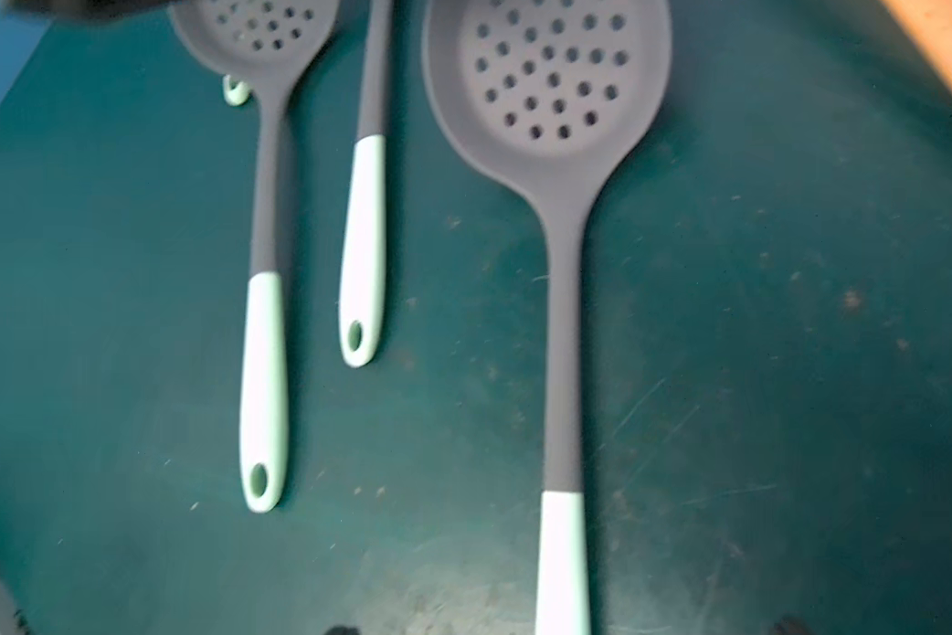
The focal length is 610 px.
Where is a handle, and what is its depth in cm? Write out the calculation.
Pixel: (262, 342)
Edges: (263, 271), (263, 512)
Size in the image = 512 - 271 = 241 px
Physical size ≈ 10.5 cm
Depth = focal length · physical size / size in the image = 610 · 10.5 / 241 = 26.6 cm
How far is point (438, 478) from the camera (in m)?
0.244
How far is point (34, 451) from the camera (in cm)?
35.1
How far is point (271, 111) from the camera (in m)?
0.340
